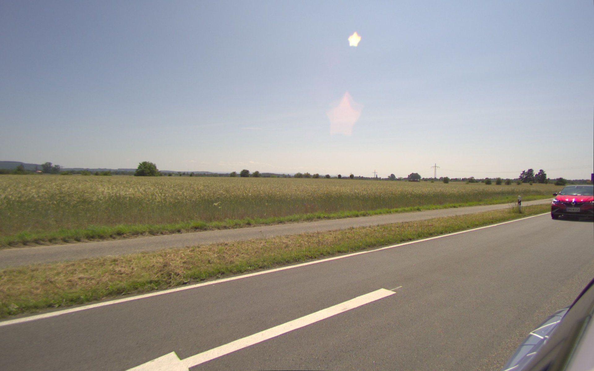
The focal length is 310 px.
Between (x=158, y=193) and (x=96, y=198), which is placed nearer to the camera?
(x=96, y=198)

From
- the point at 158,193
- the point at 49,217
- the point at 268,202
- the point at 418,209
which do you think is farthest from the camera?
the point at 418,209

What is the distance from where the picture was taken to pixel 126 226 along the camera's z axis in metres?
9.81

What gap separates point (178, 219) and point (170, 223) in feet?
0.99

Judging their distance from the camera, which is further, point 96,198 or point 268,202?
point 268,202

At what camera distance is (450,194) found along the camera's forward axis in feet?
84.3

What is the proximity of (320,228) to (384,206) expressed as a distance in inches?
377

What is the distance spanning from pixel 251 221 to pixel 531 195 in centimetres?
3895

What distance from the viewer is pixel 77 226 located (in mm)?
9595

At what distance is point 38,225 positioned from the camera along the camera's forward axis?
9.04 m

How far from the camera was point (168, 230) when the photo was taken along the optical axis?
987cm

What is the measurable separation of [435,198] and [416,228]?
1482cm

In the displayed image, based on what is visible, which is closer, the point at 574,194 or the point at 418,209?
the point at 574,194

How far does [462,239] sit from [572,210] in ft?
31.1

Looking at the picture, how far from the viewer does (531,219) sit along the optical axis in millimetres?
13523

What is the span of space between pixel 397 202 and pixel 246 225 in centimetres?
1249

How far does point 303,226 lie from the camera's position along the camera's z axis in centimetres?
1159

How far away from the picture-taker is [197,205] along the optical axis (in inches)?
479

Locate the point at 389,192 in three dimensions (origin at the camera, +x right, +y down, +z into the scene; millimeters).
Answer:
(6370, 677, 20304)

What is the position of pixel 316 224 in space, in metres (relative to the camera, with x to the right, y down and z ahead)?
(0.93, 1.62, 12.21)

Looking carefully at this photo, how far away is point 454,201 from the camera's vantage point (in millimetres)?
25480

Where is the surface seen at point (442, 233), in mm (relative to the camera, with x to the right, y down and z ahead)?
(4836, 1603, 9951)

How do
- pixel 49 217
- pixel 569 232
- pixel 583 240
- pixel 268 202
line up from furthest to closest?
1. pixel 268 202
2. pixel 569 232
3. pixel 49 217
4. pixel 583 240
